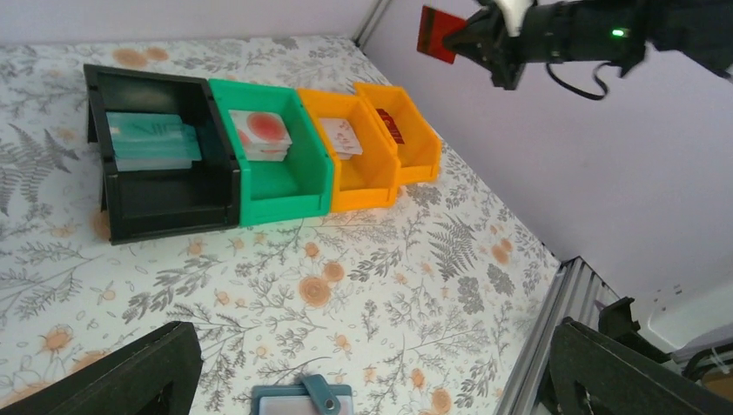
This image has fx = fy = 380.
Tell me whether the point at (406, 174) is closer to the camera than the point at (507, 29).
no

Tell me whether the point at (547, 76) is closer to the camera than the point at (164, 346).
no

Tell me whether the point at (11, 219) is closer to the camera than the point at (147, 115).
yes

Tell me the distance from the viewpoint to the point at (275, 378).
about 37.3 cm

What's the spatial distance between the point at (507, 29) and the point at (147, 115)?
about 41.4 cm

